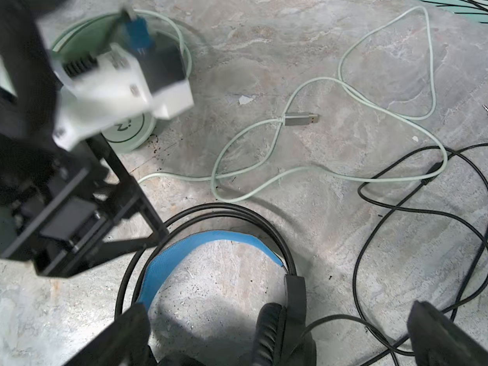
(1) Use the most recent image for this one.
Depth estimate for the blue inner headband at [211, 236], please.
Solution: 323 mm
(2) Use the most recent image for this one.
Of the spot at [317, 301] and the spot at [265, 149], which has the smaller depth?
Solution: The spot at [317, 301]
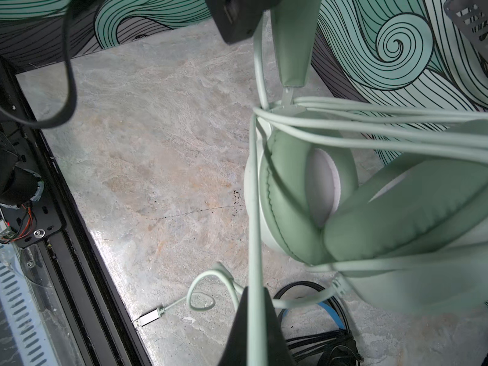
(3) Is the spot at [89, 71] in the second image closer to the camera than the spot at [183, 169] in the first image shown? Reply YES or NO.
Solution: NO
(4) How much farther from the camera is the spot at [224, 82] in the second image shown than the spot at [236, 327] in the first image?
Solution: 269 mm
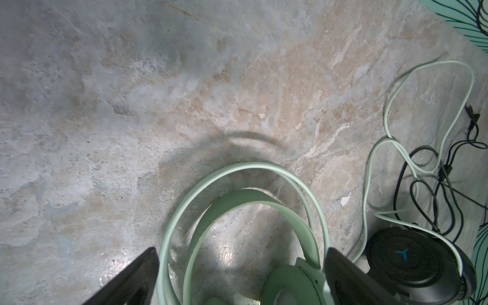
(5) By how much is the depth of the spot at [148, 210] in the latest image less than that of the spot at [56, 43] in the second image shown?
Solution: 356 mm
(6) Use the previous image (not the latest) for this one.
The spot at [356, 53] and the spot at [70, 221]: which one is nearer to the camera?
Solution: The spot at [70, 221]
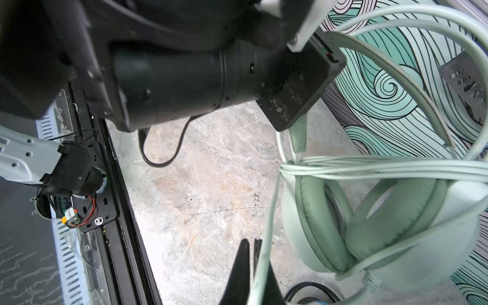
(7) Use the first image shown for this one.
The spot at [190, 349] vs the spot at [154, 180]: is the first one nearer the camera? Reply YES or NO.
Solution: YES
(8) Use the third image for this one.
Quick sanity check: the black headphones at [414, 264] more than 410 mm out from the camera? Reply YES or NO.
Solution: NO
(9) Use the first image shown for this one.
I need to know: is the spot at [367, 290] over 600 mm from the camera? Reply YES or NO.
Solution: NO
